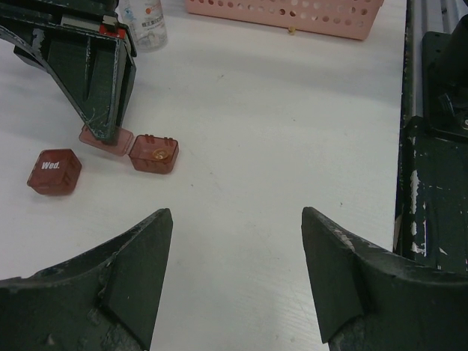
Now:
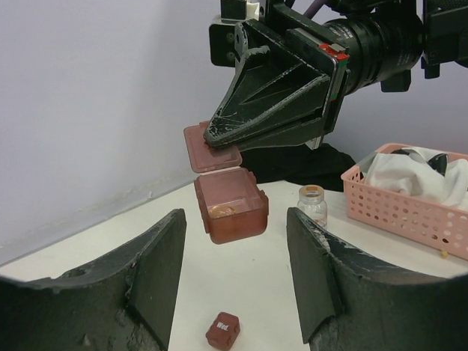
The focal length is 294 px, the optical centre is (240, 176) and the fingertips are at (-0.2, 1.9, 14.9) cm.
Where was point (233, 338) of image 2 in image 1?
[72, 174]
